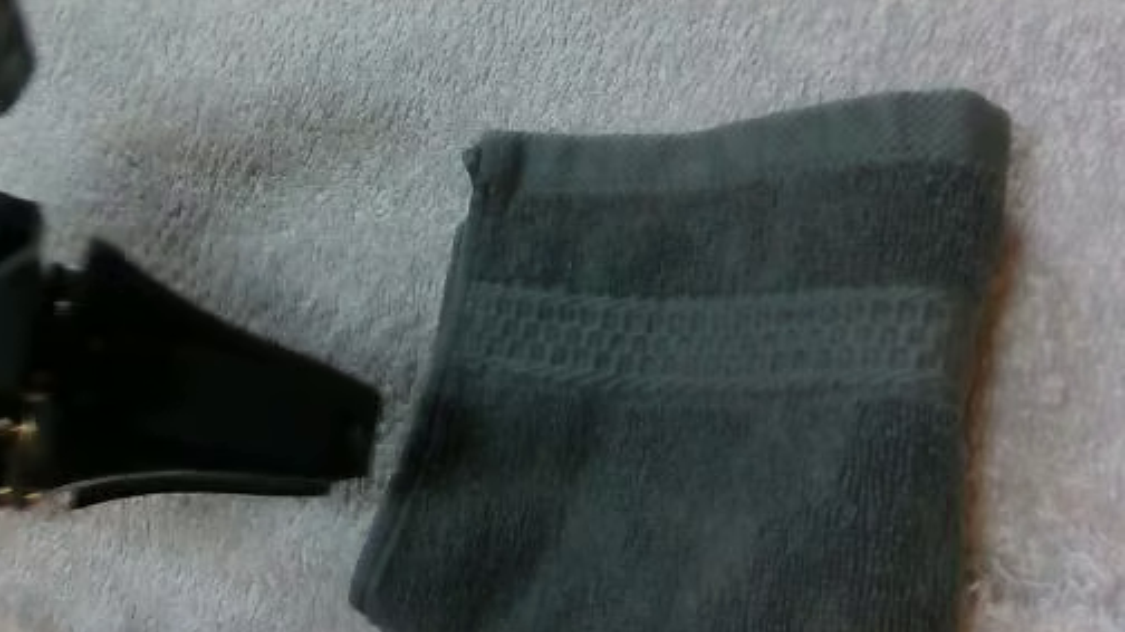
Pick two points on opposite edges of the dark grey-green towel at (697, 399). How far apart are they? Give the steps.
Physical size ~ 14.8 cm
Edges: (432, 371), (963, 428)
Apparent size = sqrt((963 - 432)**2 + (428 - 371)**2) = 534 px
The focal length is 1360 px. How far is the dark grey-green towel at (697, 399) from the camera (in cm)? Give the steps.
Distance = focal length * physical size / apparent size = 1360 * 14.8 / 534 = 37.7 cm
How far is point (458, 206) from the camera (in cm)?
42.3
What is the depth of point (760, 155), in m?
0.376
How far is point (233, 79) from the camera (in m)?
0.483
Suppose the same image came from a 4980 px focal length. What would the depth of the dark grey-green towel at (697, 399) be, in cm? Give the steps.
Distance = focal length * physical size / apparent size = 4980 * 14.8 / 534 = 138.0 cm
